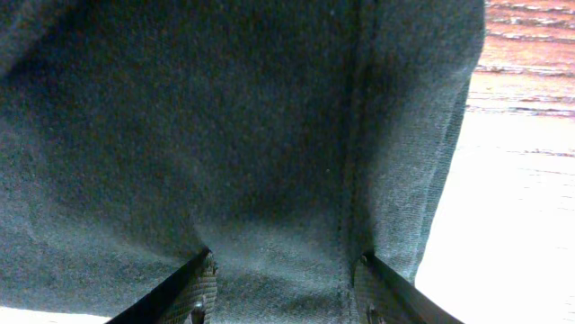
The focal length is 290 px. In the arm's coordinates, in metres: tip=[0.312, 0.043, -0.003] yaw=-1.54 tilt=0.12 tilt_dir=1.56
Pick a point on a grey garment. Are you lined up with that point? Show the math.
Grey garment: pixel (234, 126)
Going straight down, the gripper lands at: (285, 263)
Gap right in the image ≈ -0.015 m
Gap up in the image ≈ 0.046 m
Image right, in the arm's axes = (cos(yaw), sin(yaw)) = (cos(-1.54), sin(-1.54)) = (0.031, -1.000)
Image up, in the arm's axes = (-sin(yaw), cos(yaw)) = (1.000, 0.031)
Move = gap right · image right + gap up · image up = -0.015 · (0.031, -1.000) + 0.046 · (1.000, 0.031) = (0.046, 0.016) m
Goal = tip + move = (0.312, 0.043) + (0.046, 0.016) = (0.358, 0.059) m
Length of the move = √(0.046² + 0.016²) = 0.049 m
Lined up (within 0.02 m)? 0.049 ≥ 0.02, so no
